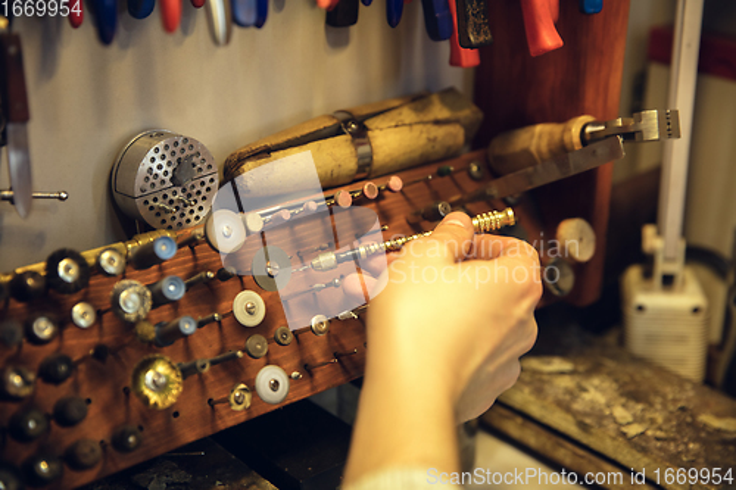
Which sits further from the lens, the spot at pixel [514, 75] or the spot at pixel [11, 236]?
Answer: The spot at pixel [514, 75] is the farther one.
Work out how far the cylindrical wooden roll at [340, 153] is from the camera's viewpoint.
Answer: About 71.4 centimeters from the camera.
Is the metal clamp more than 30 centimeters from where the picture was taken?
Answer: yes
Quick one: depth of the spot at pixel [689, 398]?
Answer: I'd estimate 78.5 centimeters.
